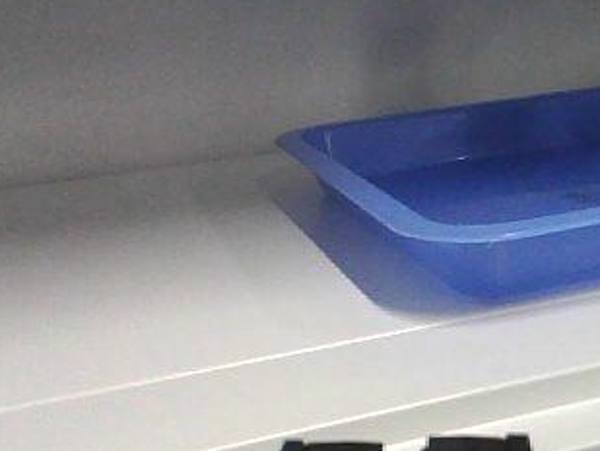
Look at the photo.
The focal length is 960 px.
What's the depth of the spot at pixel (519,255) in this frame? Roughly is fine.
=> 12 inches
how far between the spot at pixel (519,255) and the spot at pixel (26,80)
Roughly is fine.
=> 16 inches
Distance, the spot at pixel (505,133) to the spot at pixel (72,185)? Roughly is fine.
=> 11 inches
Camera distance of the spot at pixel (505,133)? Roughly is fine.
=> 22 inches
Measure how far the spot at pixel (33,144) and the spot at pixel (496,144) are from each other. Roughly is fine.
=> 11 inches
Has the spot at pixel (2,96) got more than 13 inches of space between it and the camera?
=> yep
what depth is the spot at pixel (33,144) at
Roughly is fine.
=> 25 inches
